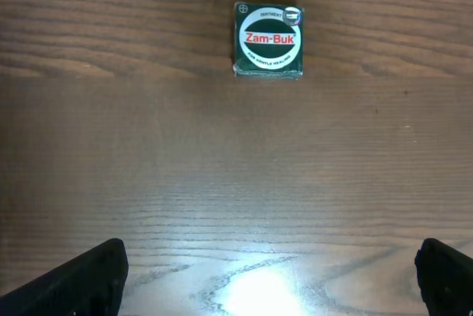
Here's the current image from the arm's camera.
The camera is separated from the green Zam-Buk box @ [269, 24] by 0.269 meters.
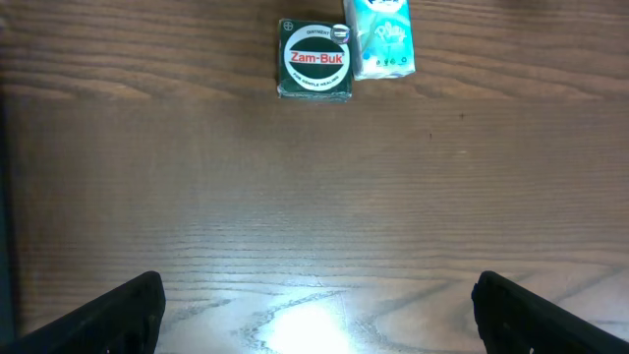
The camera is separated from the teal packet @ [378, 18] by 0.267 meters.
